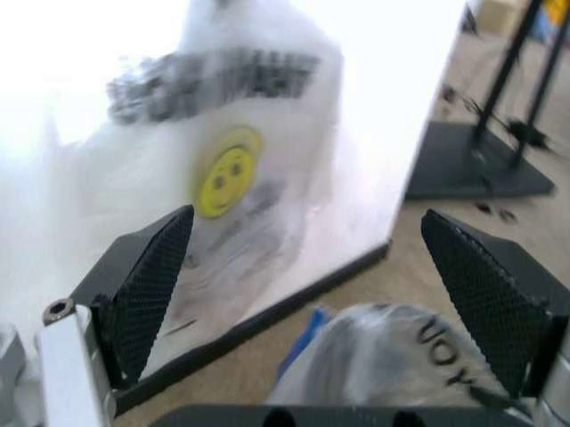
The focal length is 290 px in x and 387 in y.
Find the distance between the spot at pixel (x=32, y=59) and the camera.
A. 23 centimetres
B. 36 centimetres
A
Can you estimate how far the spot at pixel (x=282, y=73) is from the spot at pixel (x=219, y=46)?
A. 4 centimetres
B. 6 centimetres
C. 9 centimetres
C
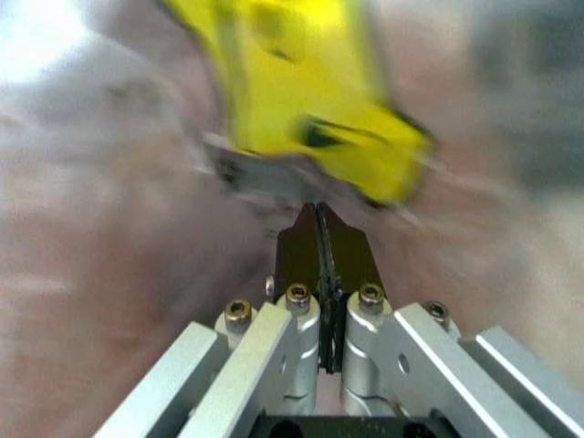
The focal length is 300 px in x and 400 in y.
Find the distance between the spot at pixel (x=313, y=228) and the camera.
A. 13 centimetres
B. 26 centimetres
A
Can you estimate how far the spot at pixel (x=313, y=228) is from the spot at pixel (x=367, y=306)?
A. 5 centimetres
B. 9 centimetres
A
